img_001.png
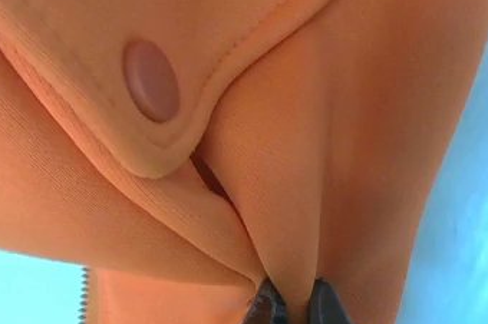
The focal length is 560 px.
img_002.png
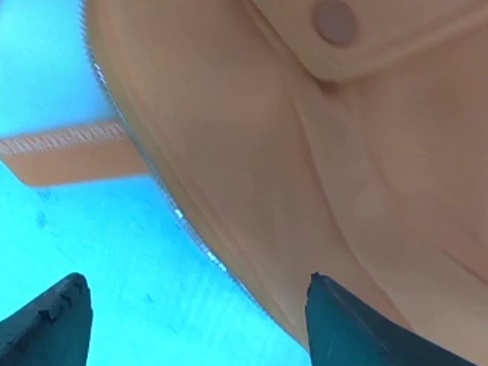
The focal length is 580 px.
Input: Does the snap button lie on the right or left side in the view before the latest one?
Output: Left.
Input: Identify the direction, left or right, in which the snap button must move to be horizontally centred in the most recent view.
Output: Left.
